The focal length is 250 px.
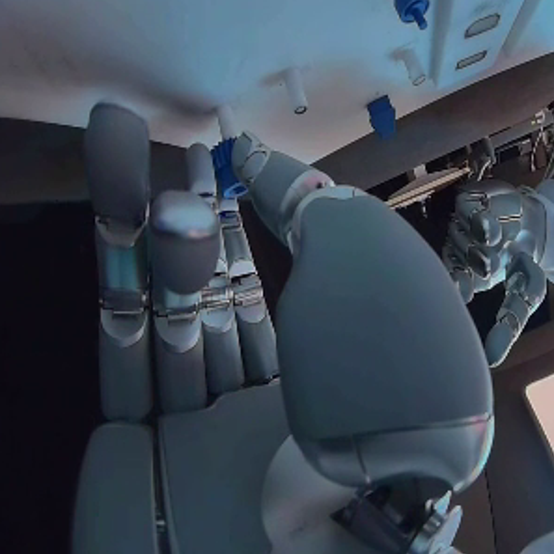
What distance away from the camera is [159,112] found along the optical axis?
0.107 meters

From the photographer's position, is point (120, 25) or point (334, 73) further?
point (334, 73)

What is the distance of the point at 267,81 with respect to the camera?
115mm

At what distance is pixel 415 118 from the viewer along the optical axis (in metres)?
0.226

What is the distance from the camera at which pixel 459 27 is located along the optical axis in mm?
82

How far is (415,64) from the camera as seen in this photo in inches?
4.35

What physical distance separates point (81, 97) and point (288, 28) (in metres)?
0.092

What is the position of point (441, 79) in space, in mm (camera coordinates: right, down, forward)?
(120, -112, 134)

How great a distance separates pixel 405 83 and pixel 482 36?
0.064 m

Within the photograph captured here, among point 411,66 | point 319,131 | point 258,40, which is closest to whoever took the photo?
point 258,40

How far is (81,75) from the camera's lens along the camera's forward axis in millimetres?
65

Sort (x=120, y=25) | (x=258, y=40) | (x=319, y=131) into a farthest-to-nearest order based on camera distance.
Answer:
(x=319, y=131), (x=258, y=40), (x=120, y=25)

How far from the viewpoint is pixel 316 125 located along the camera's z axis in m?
0.182

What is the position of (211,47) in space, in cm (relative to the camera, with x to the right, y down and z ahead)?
(-2.8, -7.4, 8.2)

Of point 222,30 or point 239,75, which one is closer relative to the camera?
point 222,30

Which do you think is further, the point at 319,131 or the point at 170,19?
the point at 319,131

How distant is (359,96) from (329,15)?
83 mm

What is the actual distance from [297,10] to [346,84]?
0.241 ft

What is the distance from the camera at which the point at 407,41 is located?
0.103 metres

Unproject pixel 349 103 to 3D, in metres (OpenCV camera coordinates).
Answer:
(0.054, -0.102, 0.162)

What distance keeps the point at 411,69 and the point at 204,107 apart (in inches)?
4.78

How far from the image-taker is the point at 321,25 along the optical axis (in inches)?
3.37

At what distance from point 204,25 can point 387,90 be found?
0.142 metres
